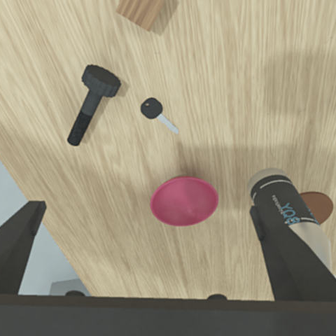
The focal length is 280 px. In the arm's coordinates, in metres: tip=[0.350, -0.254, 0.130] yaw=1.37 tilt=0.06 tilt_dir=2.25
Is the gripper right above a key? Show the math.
Key: pixel (156, 112)
Going straight down, the gripper lands at: (143, 53)
Error right in the picture ~ 0.015 m
Error up in the picture ~ -0.064 m
Picture right, in the arm's axes = (cos(yaw), sin(yaw)) = (cos(1.37), sin(1.37)) = (0.199, 0.980)
Picture up, in the arm's axes = (-sin(yaw), cos(yaw)) = (-0.980, 0.199)
Move = error right * picture right + error up * picture up = 0.015 * (0.199, 0.980) + (-0.064) * (-0.980, 0.199) = (0.066, 0.002) m
New position = tip + move = (0.350, -0.254) + (0.066, 0.002) = (0.416, -0.252) m
Length of the move = sqrt(0.066**2 + 0.002**2) = 0.066 m
Lined up (within 0.02 m)? 0.066 >= 0.02, so no
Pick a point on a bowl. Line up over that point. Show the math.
Bowl: pixel (184, 201)
Going straight down, the gripper lands at: (143, 53)
Error right in the picture ~ 0.060 m
Error up in the picture ~ -0.206 m
Picture right, in the arm's axes = (cos(yaw), sin(yaw)) = (cos(1.37), sin(1.37)) = (0.199, 0.980)
Picture up, in the arm's axes = (-sin(yaw), cos(yaw)) = (-0.980, 0.199)
Move = error right * picture right + error up * picture up = 0.060 * (0.199, 0.980) + (-0.206) * (-0.980, 0.199) = (0.214, 0.018) m
New position = tip + move = (0.350, -0.254) + (0.214, 0.018) = (0.564, -0.236) m
Length of the move = sqrt(0.214**2 + 0.018**2) = 0.215 m
Lined up already (within 0.02 m)? 0.215 >= 0.02, so no
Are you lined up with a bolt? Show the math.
Bolt: pixel (98, 87)
Going straight down, the gripper lands at: (143, 53)
Error right in the picture ~ -0.044 m
Error up in the picture ~ -0.021 m
Picture right, in the arm's axes = (cos(yaw), sin(yaw)) = (cos(1.37), sin(1.37)) = (0.199, 0.980)
Picture up, in the arm's axes = (-sin(yaw), cos(yaw)) = (-0.980, 0.199)
Move = error right * picture right + error up * picture up = -0.044 * (0.199, 0.980) + (-0.021) * (-0.980, 0.199) = (0.012, -0.047) m
New position = tip + move = (0.350, -0.254) + (0.012, -0.047) = (0.362, -0.301) m
Length of the move = sqrt(0.012**2 + (-0.047)**2) = 0.049 m
Lined up (within 0.02 m)? 0.049 >= 0.02, so no
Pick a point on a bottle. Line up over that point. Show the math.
Bottle: pixel (290, 209)
Going straight down, the gripper lands at: (143, 53)
Error right in the picture ~ 0.168 m
Error up in the picture ~ -0.148 m
Picture right, in the arm's axes = (cos(yaw), sin(yaw)) = (cos(1.37), sin(1.37)) = (0.199, 0.980)
Picture up, in the arm's axes = (-sin(yaw), cos(yaw)) = (-0.980, 0.199)
Move = error right * picture right + error up * picture up = 0.168 * (0.199, 0.980) + (-0.148) * (-0.980, 0.199) = (0.178, 0.135) m
New position = tip + move = (0.350, -0.254) + (0.178, 0.135) = (0.528, -0.119) m
Length of the move = sqrt(0.178**2 + 0.135**2) = 0.223 m
Lined up already (within 0.02 m)? 0.223 >= 0.02, so no
